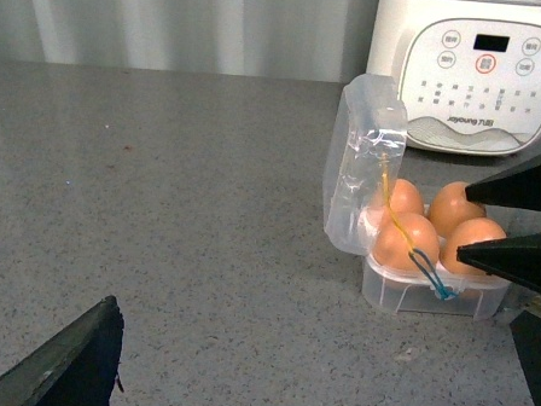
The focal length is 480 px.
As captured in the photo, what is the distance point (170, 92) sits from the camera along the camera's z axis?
2.307 ft

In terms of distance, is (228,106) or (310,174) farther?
(228,106)

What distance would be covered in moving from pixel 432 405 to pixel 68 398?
24.0 cm

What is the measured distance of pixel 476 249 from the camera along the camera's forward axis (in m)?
0.262

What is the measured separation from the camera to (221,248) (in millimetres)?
383

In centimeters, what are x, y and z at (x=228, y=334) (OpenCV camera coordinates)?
(-2.7, 8.3, 30.5)

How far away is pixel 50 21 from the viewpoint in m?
0.766

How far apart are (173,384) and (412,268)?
162mm

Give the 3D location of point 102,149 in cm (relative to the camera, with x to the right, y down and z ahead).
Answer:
(-18.4, -5.8, 52.8)

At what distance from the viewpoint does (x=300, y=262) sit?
37.1cm

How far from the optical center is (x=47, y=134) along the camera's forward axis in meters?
0.556

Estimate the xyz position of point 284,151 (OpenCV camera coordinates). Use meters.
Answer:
(0.016, -0.057, 0.543)

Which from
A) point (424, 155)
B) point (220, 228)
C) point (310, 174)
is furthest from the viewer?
point (424, 155)

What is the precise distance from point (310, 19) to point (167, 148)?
34.4 centimetres

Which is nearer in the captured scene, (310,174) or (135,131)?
(310,174)

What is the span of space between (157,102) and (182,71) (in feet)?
0.476

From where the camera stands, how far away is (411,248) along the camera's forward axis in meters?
0.302

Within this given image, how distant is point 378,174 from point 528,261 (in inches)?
3.54

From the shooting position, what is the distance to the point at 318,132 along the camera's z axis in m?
0.596

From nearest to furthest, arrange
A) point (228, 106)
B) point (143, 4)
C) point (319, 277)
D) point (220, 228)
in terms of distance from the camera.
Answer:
point (319, 277) → point (220, 228) → point (228, 106) → point (143, 4)

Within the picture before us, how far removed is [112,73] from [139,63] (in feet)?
0.161

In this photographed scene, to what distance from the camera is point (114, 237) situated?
39.0 centimetres

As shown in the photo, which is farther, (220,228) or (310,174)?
(310,174)
